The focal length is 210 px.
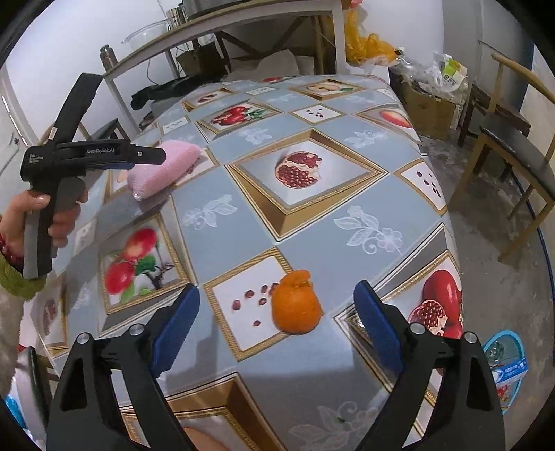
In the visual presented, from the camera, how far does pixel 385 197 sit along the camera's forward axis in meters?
0.177

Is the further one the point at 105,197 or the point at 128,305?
the point at 105,197

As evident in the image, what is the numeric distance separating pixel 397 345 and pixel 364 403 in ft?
0.228

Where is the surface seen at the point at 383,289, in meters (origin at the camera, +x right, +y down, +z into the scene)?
(0.075, 0.042, 0.132)

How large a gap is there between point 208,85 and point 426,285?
742 mm

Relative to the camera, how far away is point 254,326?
0.137 m

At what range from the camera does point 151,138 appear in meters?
0.369

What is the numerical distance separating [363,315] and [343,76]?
56.0cm

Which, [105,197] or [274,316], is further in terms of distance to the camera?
[105,197]

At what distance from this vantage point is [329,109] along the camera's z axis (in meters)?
0.304

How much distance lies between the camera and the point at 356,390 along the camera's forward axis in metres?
0.096

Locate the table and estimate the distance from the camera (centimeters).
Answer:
(214,204), 21.3 centimeters

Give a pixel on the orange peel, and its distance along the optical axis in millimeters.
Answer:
[294,302], 124 millimeters

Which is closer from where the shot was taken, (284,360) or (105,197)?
(284,360)

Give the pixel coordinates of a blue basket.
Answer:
(506,365)

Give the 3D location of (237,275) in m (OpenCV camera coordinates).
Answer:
(-0.029, 0.036, 0.162)

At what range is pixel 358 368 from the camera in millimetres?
105

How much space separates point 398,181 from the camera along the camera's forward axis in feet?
0.608

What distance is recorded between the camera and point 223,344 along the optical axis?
13.2 cm

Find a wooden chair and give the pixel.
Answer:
(510,146)

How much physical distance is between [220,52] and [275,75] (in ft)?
2.977
